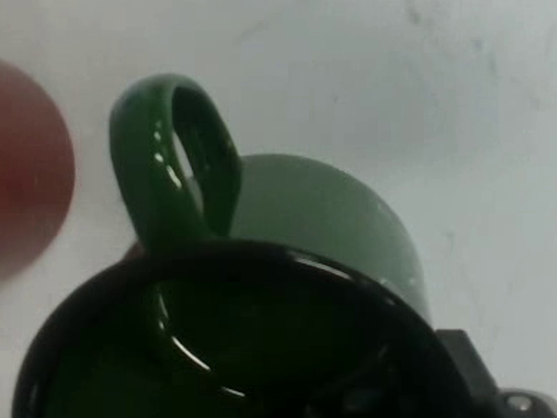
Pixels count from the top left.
> Looking at this photo, what's the depth of the surface at (531, 132)?
(a) 31 centimeters
(b) 19 centimeters
a
> Distance from the surface at (441, 128) to the surface at (531, 132)?
(a) 14 centimeters
(b) 1 centimeter
(c) 3 centimeters
(d) 7 centimeters
c
> Estimate the real-world distance between the surface at (345, 99) and the surface at (440, 224).
(a) 26 centimeters
(b) 3 centimeters
(c) 6 centimeters
(d) 12 centimeters
c
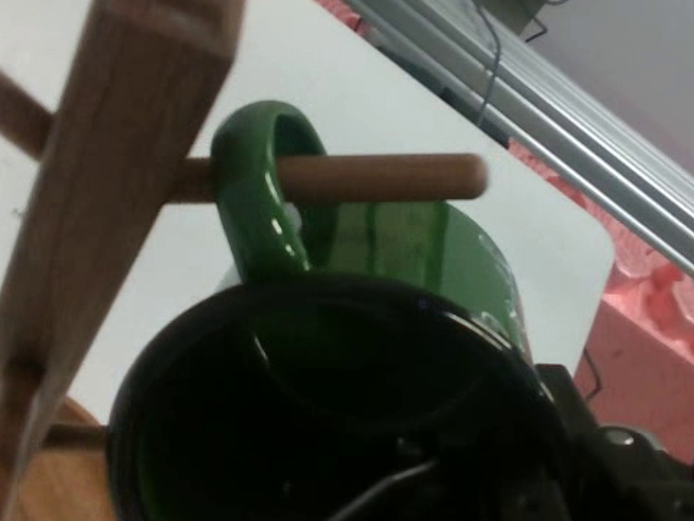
> Looking at this photo, what's the depth of the peg located at (378, 176)?
(a) 58 centimeters
(b) 108 centimeters
(c) 17 centimeters
(d) 31 centimeters
c
> Distance from the peg located at (378, 176) to the surface at (537, 328)?
(a) 26 centimeters
(b) 79 centimeters
(c) 45 centimeters
c
> Estimate the real-world distance between the surface at (592, 367) and the surface at (132, 147).
(a) 51 centimeters
(b) 184 centimeters
(c) 97 centimeters
(d) 347 centimeters
c
